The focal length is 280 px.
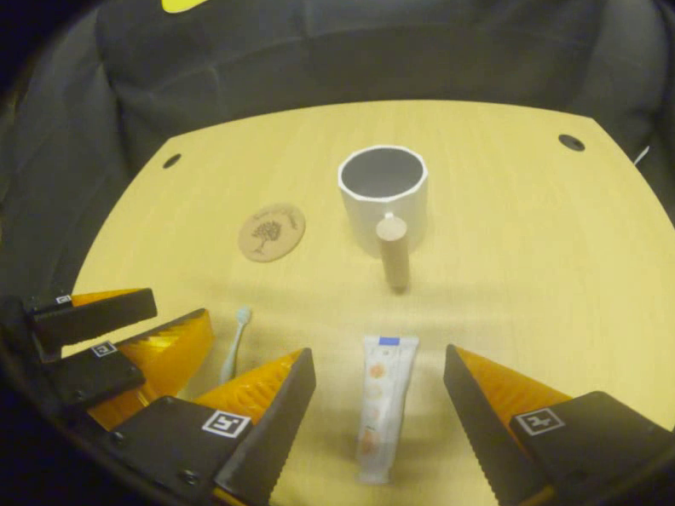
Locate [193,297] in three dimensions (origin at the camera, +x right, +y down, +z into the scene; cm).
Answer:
(-17.6, 6.2, 29.3)

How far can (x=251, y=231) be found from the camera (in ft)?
1.108

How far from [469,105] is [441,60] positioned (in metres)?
0.152

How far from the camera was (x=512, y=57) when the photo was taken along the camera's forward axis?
0.355 meters

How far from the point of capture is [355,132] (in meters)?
0.434

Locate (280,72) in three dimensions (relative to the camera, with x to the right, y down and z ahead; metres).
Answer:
(-0.167, -0.503, 0.535)

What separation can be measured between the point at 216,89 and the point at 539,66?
2.767 feet

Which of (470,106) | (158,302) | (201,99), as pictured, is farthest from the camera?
(201,99)

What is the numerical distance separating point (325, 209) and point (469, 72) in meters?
0.506

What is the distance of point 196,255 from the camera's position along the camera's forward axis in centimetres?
34.1

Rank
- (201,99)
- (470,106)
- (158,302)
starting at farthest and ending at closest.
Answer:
(201,99), (470,106), (158,302)

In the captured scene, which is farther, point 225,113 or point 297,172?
point 225,113

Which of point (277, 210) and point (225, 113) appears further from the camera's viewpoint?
point (225, 113)

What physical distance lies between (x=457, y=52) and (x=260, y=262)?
0.613 metres

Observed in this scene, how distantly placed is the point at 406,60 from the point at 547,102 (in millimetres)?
368

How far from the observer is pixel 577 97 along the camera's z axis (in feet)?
1.180

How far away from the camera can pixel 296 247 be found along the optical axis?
30.1 centimetres

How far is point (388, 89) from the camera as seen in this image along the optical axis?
52.4cm

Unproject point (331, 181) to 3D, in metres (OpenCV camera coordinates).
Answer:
(-0.010, -0.111, 0.361)

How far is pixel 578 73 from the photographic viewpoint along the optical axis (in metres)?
0.304

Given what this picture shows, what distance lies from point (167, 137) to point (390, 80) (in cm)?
79.3

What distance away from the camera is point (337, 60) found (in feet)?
1.590

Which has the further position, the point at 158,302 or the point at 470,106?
the point at 470,106
